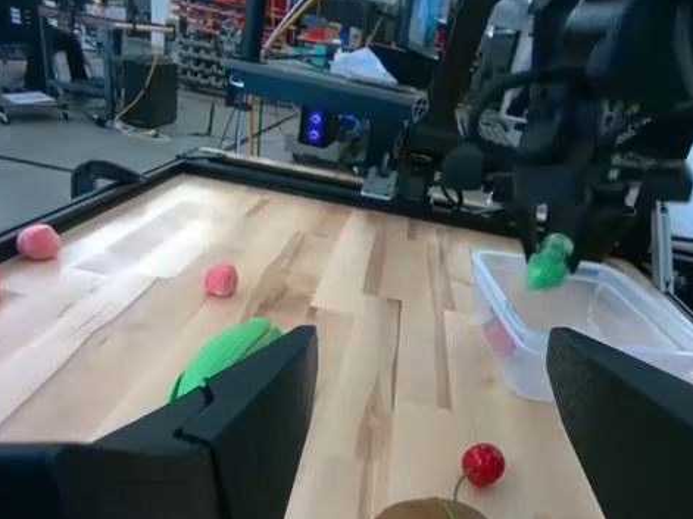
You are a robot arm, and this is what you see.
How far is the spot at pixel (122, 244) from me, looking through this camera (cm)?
50.9 cm
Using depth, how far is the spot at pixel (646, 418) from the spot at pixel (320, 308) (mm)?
398 mm
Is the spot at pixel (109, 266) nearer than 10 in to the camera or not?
No
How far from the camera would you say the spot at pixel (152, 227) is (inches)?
22.3 in
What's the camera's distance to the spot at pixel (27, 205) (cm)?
248.2 cm
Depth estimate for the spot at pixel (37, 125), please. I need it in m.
3.698 m
